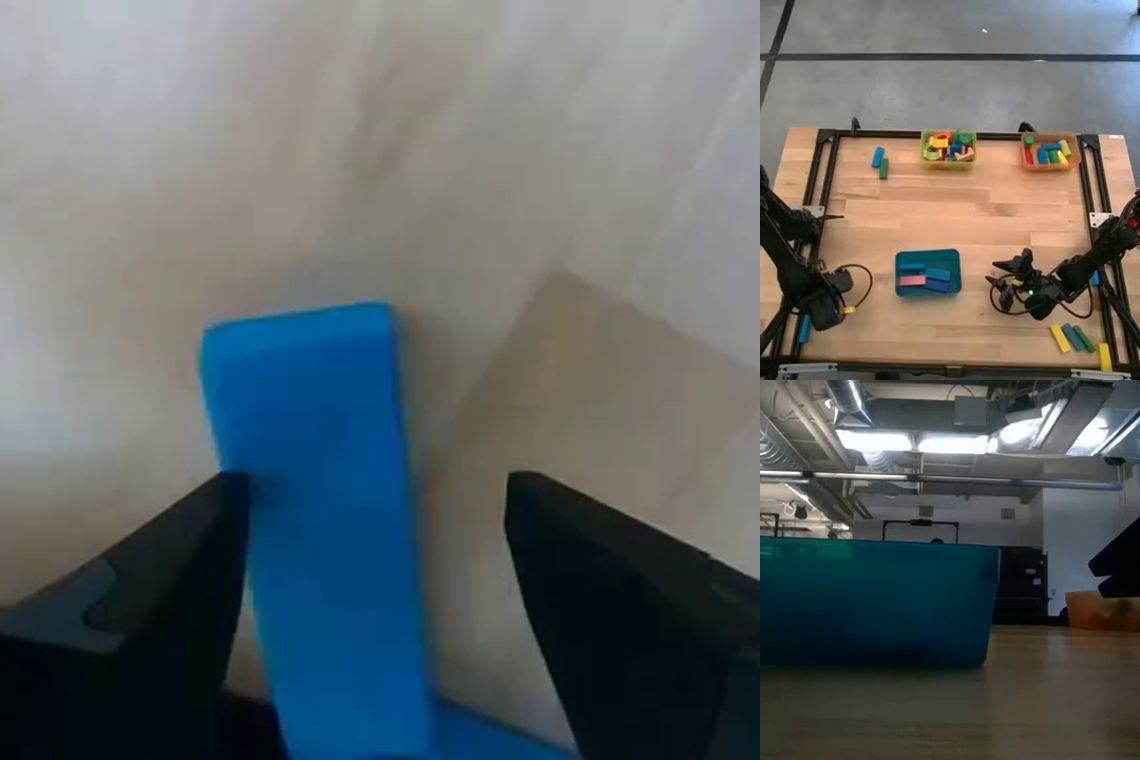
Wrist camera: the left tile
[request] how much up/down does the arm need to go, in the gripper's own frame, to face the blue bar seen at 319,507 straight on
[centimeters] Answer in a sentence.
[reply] Aligning the fingers with the blue bar seen at 319,507, as seen in the wrist camera, takes a vertical move of 0.2 centimeters down.
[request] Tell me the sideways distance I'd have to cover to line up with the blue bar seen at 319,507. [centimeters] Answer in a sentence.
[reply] Compared with the fingertips, the blue bar seen at 319,507 sits off to the side by 0.6 centimeters left.
